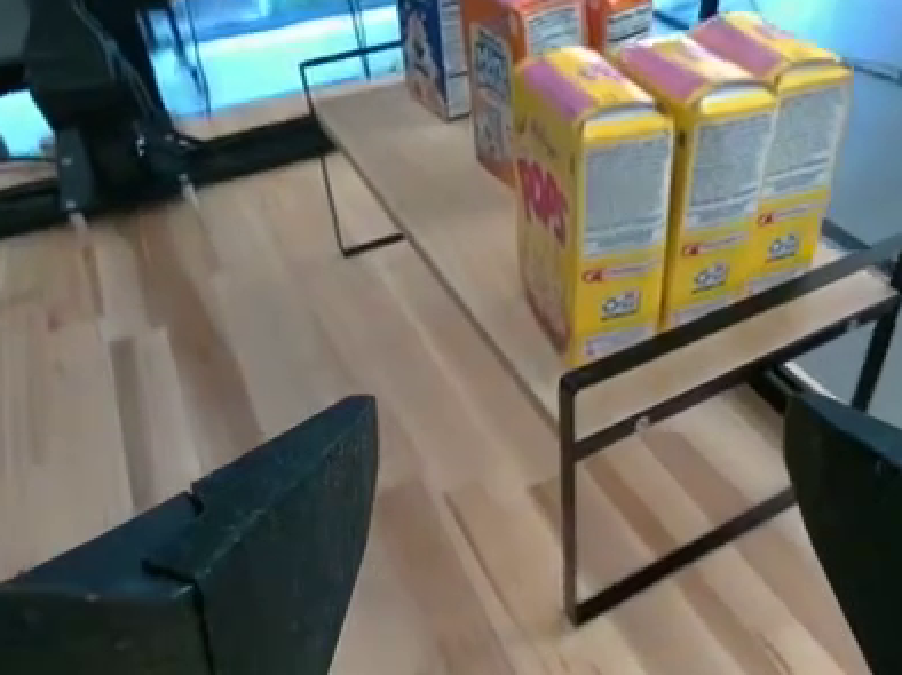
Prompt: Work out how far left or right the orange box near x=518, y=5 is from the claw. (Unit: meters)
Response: Left: 0.012 meters

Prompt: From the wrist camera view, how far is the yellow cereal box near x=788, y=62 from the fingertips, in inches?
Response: About 9.5 inches

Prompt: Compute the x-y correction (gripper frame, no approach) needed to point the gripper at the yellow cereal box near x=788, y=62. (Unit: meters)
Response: Right: 0.098 meters, up: 0.039 meters

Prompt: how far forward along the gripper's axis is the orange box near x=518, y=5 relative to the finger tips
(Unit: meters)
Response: About 0.321 meters

